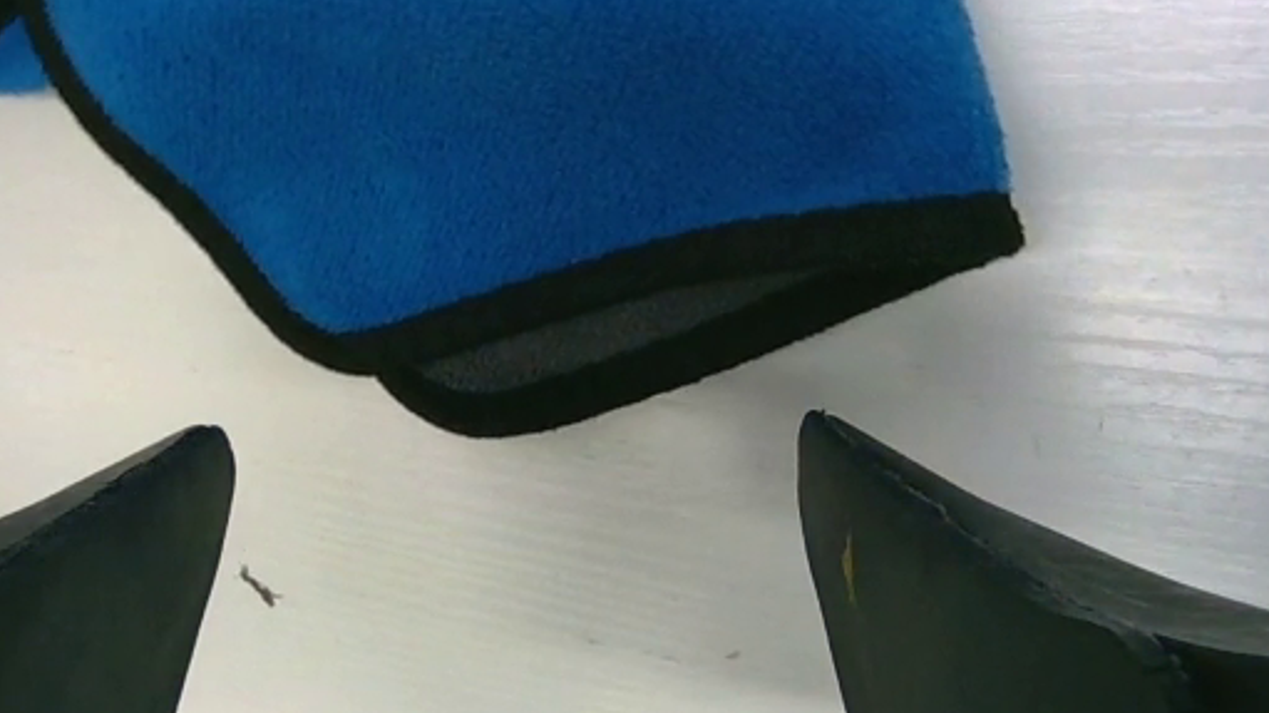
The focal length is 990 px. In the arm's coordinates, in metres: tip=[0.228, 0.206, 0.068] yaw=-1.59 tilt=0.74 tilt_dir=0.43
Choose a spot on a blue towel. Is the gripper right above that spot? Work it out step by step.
Blue towel: pixel (537, 50)
Spot straight below the gripper: (593, 382)
Offset right in the picture ≈ -0.004 m
Offset up in the picture ≈ 0.059 m
Picture right, in the arm's axes = (cos(yaw), sin(yaw)) = (cos(-1.59), sin(-1.59)) = (-0.019, -1.000)
Picture up, in the arm's axes = (-sin(yaw), cos(yaw)) = (1.000, -0.019)
Move = offset right × picture right + offset up × picture up = -0.004 × (-0.019, -1.000) + 0.059 × (1.000, -0.019) = (0.059, 0.003) m
Target = tip + move = (0.228, 0.206) + (0.059, 0.003) = (0.287, 0.209) m
Length of the move = √(0.059² + 0.003²) = 0.059 m
Lined up (within 0.02 m)? 0.059 ≥ 0.02, so no
